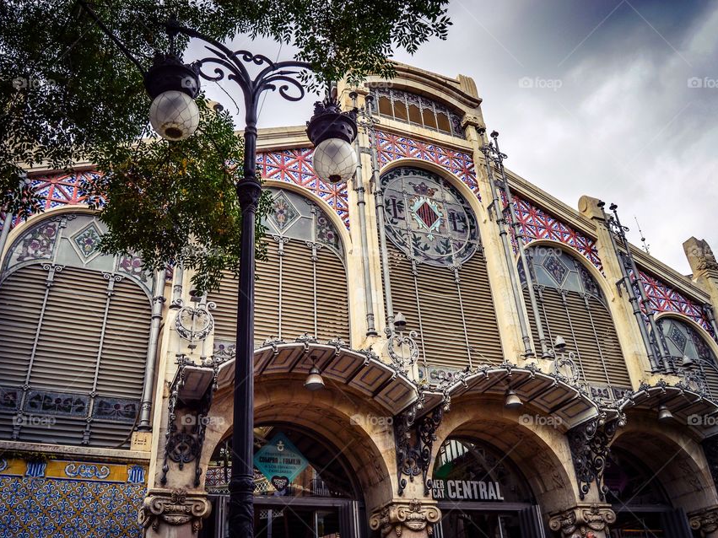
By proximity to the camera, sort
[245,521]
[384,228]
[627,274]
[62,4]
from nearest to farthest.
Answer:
[245,521]
[62,4]
[384,228]
[627,274]

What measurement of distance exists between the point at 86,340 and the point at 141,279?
157cm

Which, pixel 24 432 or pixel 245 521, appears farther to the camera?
pixel 24 432

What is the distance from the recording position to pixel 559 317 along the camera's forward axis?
50.5 feet

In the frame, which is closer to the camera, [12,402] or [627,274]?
[12,402]

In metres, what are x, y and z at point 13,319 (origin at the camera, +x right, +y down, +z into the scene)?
(-5.98, 0.87, 10.68)

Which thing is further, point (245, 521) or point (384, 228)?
point (384, 228)

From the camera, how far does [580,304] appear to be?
1599cm

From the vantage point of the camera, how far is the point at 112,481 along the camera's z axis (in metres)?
9.83

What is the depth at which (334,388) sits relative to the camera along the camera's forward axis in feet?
36.7

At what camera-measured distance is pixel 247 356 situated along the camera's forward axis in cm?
537

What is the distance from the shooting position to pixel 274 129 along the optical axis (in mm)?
14324

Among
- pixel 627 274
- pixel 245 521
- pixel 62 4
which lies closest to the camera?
pixel 245 521

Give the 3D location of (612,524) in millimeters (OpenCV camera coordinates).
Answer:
(5455, 5482, 13362)

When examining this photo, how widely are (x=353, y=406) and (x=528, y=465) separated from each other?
4461 mm

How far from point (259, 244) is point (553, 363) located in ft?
21.8

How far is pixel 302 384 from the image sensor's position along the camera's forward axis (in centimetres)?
1107

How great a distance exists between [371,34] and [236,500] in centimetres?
632

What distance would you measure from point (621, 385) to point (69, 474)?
39.5 feet

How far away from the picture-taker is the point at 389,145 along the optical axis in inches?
626

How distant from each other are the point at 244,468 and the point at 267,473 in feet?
21.7

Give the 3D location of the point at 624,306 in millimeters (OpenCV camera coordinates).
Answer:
(6953, 982, 16278)

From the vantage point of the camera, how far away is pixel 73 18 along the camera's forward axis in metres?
8.69
